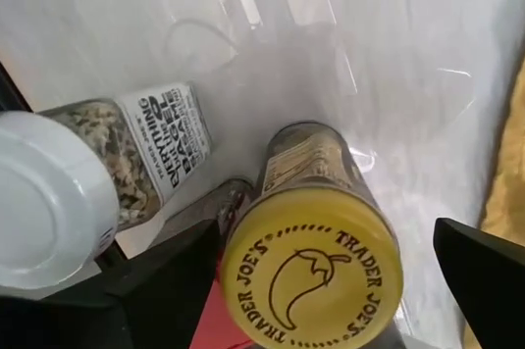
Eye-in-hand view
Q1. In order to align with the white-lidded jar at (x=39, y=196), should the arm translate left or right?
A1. Left

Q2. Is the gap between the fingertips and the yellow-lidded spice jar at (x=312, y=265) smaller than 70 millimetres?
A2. Yes

